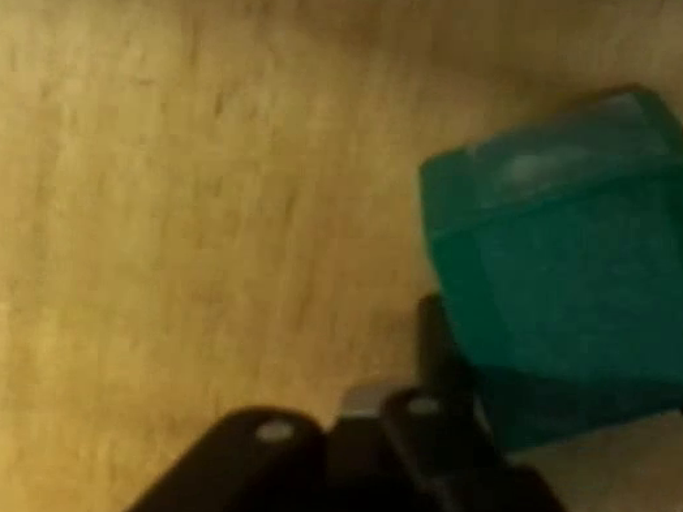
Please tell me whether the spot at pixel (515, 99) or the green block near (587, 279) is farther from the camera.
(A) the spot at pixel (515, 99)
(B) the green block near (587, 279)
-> (A) the spot at pixel (515, 99)
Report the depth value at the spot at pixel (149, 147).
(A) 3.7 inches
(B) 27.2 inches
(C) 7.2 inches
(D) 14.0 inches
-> (C) 7.2 inches
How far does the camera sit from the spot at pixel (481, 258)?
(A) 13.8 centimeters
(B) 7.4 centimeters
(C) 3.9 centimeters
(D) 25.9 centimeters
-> (A) 13.8 centimeters
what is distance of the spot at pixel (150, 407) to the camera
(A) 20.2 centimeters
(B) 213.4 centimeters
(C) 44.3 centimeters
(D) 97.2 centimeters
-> (A) 20.2 centimeters
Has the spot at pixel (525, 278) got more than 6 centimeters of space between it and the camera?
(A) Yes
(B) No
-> (A) Yes
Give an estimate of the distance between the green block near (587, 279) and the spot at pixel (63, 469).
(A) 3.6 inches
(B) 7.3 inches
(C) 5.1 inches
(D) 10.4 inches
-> (C) 5.1 inches
